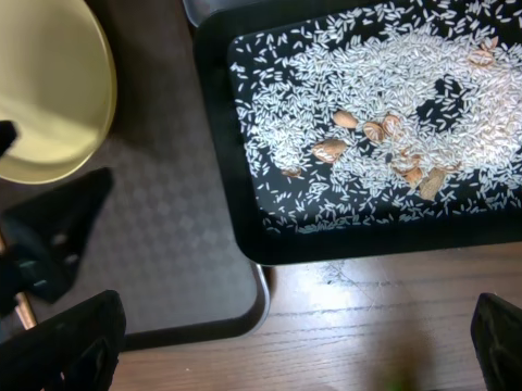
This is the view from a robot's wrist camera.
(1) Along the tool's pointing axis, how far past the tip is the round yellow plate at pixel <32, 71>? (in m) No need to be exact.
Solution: It's 0.25 meters.
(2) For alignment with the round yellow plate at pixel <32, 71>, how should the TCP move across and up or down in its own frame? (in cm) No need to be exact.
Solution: It's 23 centimeters left and 4 centimeters up in the gripper's frame.
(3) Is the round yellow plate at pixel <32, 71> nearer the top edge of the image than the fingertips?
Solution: Yes.
